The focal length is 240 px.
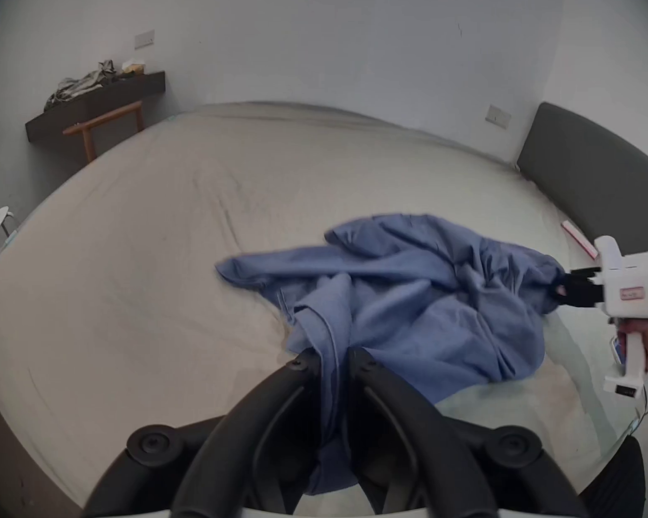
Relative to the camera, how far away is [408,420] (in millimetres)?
55

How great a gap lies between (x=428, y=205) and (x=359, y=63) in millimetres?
966

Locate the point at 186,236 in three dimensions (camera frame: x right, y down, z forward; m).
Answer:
(-0.214, -0.033, 0.328)

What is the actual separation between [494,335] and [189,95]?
5.461 ft

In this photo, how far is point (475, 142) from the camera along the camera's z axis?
43.84 inches

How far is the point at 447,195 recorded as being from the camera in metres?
0.548

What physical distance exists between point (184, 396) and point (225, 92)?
4.695 ft

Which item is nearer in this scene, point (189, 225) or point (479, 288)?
point (479, 288)

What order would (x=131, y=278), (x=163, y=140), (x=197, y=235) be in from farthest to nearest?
(x=163, y=140), (x=197, y=235), (x=131, y=278)

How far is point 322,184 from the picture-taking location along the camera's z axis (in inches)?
19.19

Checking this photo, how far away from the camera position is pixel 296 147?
636 mm

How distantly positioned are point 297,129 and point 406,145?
1.398 ft

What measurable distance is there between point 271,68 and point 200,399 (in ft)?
4.506

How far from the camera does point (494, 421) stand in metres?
0.175

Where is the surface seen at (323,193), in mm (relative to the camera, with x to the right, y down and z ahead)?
(-1, -132, 462)

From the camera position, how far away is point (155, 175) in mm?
451

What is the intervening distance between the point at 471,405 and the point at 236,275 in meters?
0.310

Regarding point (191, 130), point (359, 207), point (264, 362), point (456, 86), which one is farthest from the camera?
point (456, 86)

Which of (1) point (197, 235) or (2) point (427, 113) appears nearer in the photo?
(1) point (197, 235)

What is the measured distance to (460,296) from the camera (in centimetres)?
28.3

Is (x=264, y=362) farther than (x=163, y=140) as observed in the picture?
No

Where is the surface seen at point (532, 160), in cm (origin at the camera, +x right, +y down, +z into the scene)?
(123.4, -57.0, 95.0)

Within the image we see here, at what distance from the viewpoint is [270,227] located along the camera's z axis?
366 mm
